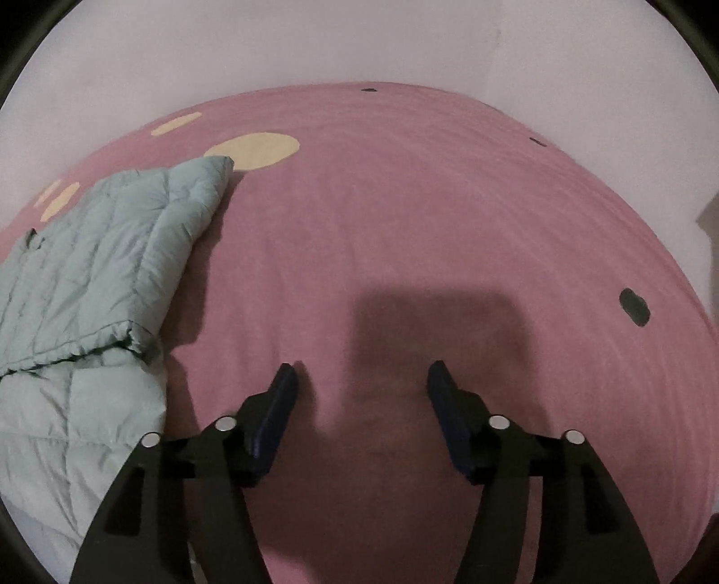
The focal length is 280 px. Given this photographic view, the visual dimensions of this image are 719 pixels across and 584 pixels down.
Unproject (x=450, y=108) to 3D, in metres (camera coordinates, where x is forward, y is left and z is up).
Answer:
(0.453, -0.189, 0.408)

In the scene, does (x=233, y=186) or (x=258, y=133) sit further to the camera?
(x=258, y=133)

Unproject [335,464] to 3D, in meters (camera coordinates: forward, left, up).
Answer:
(0.097, 0.011, -0.066)

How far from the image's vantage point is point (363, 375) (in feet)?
0.394

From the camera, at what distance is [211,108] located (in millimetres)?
403

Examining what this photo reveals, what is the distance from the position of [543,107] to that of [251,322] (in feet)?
2.701

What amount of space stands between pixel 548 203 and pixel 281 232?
27.5cm

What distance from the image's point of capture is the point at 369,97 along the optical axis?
0.427 metres

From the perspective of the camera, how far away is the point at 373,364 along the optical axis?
124 millimetres

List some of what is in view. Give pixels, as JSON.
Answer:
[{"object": "plain wall", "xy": [314, 45]}]

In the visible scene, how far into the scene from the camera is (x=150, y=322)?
0.369 ft

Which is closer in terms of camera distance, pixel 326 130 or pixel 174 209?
pixel 174 209

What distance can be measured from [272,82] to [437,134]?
1.515ft

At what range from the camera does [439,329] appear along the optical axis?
0.448 feet

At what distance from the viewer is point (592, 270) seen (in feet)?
0.597

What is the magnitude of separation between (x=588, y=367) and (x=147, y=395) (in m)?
0.250

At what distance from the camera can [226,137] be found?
289 millimetres

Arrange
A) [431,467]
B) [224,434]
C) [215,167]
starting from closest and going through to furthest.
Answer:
[224,434] < [431,467] < [215,167]
